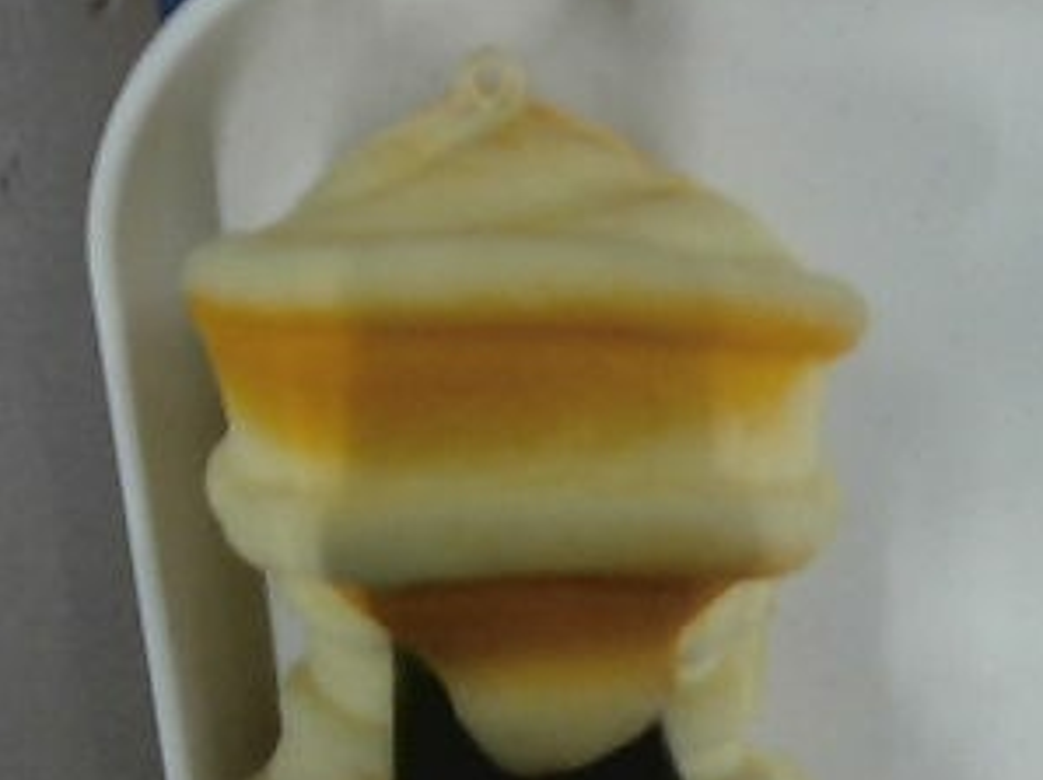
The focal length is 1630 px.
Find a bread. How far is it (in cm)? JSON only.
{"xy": [516, 358], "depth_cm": 12.8}
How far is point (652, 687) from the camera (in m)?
0.13
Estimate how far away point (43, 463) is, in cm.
17.7
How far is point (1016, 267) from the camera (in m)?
0.16
